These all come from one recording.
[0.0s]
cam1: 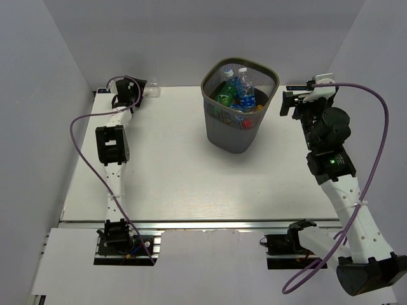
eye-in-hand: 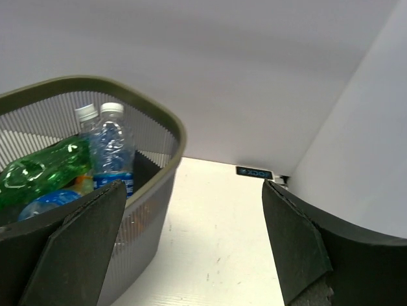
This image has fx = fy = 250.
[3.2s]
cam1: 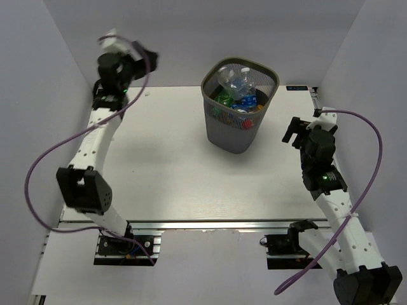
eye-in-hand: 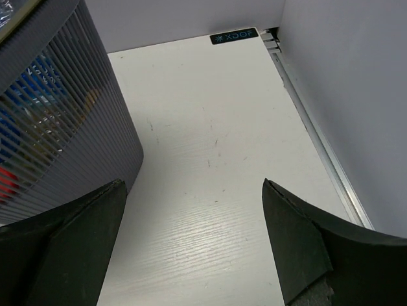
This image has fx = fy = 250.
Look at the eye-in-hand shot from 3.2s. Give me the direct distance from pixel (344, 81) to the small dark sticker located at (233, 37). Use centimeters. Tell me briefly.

Around 28.0 cm, point to point.

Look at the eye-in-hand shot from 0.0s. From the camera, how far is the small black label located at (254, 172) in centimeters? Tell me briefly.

I'd estimate 74.1 cm.

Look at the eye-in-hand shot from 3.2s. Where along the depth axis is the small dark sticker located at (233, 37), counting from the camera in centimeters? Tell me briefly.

About 59.3 cm.

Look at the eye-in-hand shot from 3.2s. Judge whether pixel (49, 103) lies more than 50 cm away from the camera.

nope

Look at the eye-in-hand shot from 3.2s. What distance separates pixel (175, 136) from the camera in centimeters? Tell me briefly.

47.0 cm or so.

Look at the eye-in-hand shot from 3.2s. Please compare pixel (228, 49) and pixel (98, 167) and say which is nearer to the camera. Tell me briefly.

Pixel (98, 167) sits closer.

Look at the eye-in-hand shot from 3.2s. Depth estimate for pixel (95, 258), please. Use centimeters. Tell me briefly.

It's about 10.8 cm away.

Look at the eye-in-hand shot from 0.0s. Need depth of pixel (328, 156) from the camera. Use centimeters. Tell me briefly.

I'd say 59.2 cm.

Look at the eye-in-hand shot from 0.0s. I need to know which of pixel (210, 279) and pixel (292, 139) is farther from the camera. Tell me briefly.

Pixel (292, 139).

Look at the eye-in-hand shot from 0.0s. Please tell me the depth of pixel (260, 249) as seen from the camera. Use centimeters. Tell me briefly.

Estimated at 56.7 cm.

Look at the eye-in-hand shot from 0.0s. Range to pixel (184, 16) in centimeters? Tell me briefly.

About 49.1 cm from the camera.

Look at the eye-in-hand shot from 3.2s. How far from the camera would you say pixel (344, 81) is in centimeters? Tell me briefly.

Close to 42.6 cm.

